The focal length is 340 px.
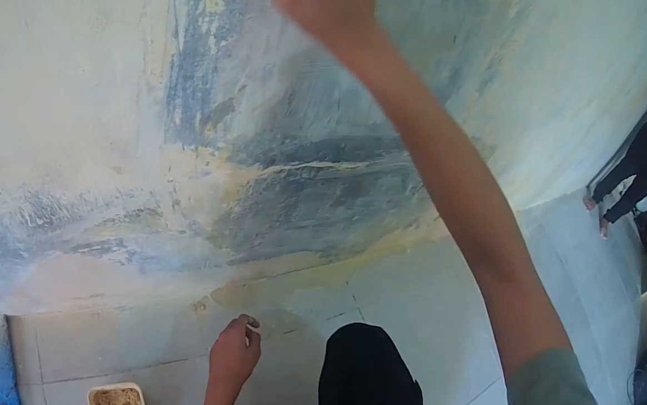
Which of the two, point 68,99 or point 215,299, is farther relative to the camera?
point 215,299

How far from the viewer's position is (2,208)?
0.302 meters

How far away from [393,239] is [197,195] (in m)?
0.615

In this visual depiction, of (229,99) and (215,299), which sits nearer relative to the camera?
(229,99)

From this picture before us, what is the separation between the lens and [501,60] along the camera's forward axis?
19.52 inches

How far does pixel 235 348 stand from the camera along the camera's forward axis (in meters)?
0.473

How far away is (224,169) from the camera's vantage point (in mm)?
453

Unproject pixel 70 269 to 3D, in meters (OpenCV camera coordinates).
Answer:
(-0.458, 0.123, 0.495)

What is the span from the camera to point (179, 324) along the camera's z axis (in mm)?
684

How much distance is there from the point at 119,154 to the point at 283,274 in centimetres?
58.5

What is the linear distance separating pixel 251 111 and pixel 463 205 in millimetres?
256

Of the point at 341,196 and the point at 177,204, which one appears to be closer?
the point at 177,204

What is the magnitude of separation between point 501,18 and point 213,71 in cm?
42.5

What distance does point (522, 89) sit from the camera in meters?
0.605

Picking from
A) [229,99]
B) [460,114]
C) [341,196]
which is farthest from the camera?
[341,196]

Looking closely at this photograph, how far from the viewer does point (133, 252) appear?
51.9cm

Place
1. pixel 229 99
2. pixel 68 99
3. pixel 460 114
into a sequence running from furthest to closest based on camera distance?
1. pixel 460 114
2. pixel 229 99
3. pixel 68 99

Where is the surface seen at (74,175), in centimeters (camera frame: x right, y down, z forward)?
(-29.8, -3.6, 33.4)

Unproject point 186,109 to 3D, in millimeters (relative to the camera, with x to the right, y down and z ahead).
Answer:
(-146, -104, 344)

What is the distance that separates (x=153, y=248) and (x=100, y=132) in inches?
11.12

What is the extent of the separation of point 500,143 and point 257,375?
79.5 cm

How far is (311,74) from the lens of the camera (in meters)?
0.381

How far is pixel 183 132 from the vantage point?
1.207 feet
